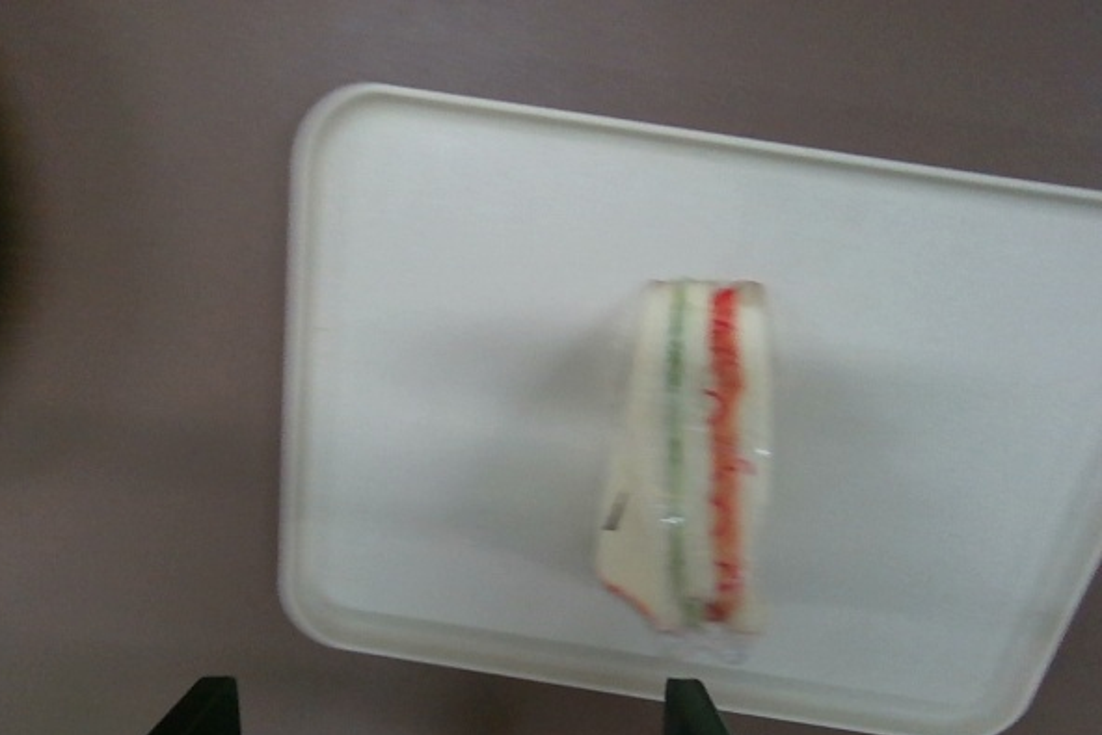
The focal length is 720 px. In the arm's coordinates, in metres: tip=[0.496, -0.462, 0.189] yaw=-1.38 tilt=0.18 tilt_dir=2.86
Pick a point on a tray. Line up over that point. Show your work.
Tray: pixel (449, 373)
Where the gripper would land: (514, 441)
Offset right in the image ≈ -0.029 m
Offset up in the image ≈ 0.032 m
Image right, in the arm's axes = (cos(yaw), sin(yaw)) = (cos(-1.38), sin(-1.38)) = (0.190, -0.982)
Image up, in the arm's axes = (-sin(yaw), cos(yaw)) = (0.982, 0.190)
Move = offset right * image right + offset up * image up = -0.029 * (0.190, -0.982) + 0.032 * (0.982, 0.190) = (0.026, 0.035) m
New position = tip + move = (0.496, -0.462) + (0.026, 0.035) = (0.522, -0.427) m
Length of the move = sqrt(0.026^2 + 0.035^2) = 0.044 m
Lined up before moving (within 0.02 m)? 0.044 >= 0.02, so no
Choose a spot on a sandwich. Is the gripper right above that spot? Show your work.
Sandwich: pixel (691, 456)
Where the gripper would land: (514, 441)
Offset right in the image ≈ 0.070 m
Offset up in the image ≈ 0.016 m (measured in the arm's xy plane; from this camera angle, the point appears below the landing spot)
Image right, in the arm's axes = (cos(yaw), sin(yaw)) = (cos(-1.38), sin(-1.38)) = (0.190, -0.982)
Image up, in the arm's axes = (-sin(yaw), cos(yaw)) = (0.982, 0.190)
Move = offset right * image right + offset up * image up = 0.070 * (0.190, -0.982) + 0.016 * (0.982, 0.190) = (0.029, -0.066) m
New position = tip + move = (0.496, -0.462) + (0.029, -0.066) = (0.525, -0.528) m
Length of the move = sqrt(0.029^2 + (-0.066)^2) = 0.072 m
Lined up (within 0.02 m)? 0.072 >= 0.02, so no
